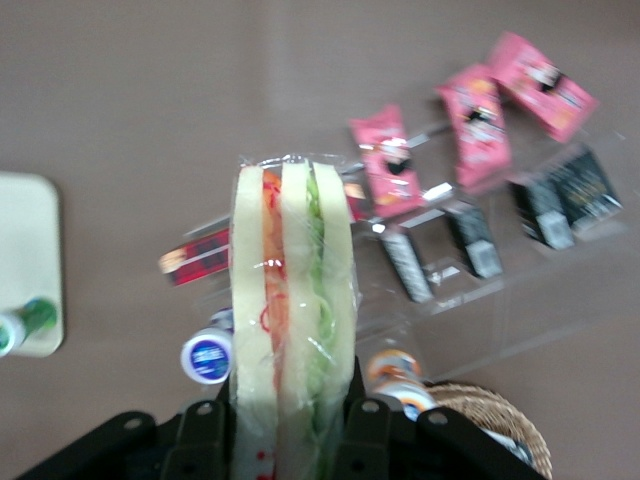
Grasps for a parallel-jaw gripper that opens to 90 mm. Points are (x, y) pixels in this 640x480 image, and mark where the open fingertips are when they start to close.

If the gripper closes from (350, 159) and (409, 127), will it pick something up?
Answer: Yes

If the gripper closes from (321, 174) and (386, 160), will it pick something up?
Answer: No

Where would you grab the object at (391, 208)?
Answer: [[358, 174], [414, 154]]

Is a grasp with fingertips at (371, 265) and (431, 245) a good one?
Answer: Yes

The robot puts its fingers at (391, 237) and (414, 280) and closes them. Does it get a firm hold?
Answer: No

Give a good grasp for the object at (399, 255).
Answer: [[379, 269], [426, 248]]

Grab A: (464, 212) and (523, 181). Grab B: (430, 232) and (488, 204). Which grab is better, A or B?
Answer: B

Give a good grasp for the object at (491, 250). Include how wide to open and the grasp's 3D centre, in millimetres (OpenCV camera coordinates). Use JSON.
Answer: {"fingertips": [[442, 246], [491, 225]], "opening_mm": 54, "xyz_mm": [150, -5, 405]}

